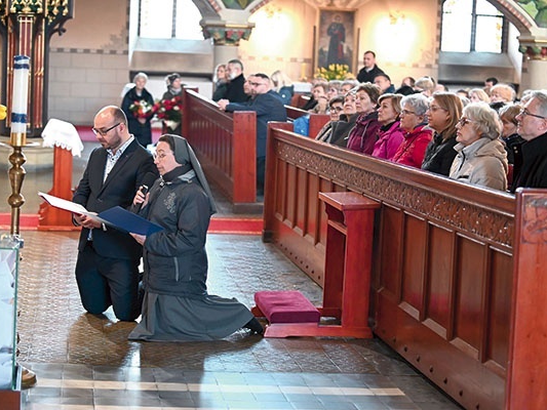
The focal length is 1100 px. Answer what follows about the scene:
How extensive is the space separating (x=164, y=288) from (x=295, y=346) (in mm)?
787

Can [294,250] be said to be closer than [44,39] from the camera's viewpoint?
Yes

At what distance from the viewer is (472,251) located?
5.03 meters

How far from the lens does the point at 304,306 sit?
6468 mm

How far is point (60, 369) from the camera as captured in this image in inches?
212

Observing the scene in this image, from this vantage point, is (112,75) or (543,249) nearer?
(543,249)

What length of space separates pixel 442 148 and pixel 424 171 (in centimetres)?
54

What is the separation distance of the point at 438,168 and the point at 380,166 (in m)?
0.36

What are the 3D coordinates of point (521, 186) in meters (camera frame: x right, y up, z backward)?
(1.20, 0.09, -5.30)

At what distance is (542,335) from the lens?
174 inches

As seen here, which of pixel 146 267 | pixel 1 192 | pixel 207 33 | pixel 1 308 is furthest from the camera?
pixel 207 33

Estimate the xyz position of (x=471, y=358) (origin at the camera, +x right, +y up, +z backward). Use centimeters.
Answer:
(89, -69, -495)

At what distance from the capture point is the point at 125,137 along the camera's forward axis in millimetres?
6453

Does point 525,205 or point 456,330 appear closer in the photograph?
point 525,205

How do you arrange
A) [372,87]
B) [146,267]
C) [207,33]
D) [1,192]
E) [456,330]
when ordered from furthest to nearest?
[207,33]
[1,192]
[372,87]
[146,267]
[456,330]

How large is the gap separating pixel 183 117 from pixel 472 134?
38.5 ft

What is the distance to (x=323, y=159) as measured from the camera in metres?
7.89

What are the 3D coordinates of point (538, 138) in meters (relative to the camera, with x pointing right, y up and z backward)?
(1.25, 0.31, -5.18)

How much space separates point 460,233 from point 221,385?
1348 mm

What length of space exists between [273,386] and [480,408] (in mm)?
1028

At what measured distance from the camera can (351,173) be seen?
708cm

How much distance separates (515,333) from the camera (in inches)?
173

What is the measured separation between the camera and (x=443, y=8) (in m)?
24.0
